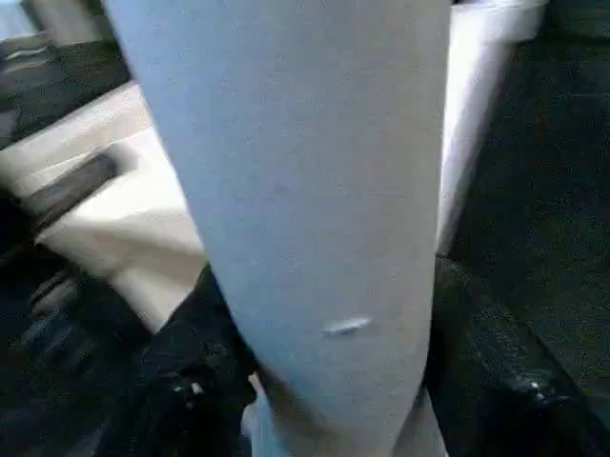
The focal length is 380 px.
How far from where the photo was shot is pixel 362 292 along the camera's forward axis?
6.0 cm

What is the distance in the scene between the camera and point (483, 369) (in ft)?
0.20

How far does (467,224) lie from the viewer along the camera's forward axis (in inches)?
7.75

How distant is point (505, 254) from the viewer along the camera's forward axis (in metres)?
0.18

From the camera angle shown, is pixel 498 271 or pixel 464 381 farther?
pixel 498 271

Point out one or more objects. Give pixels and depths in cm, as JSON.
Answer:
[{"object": "leg", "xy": [305, 190], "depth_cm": 5.2}]

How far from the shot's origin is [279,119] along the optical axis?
47 mm

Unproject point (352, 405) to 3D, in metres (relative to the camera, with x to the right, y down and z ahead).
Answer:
(0.009, 0.033, 0.071)

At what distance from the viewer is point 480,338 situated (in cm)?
6.4

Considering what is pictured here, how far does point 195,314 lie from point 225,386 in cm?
1.5

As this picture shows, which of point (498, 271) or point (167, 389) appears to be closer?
point (167, 389)

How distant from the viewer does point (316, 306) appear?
61 millimetres

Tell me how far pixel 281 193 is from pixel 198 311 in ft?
0.10

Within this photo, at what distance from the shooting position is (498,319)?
66 millimetres

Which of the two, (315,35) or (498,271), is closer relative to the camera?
(315,35)

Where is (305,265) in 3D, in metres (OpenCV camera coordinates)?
(0.000, 0.005, 0.058)
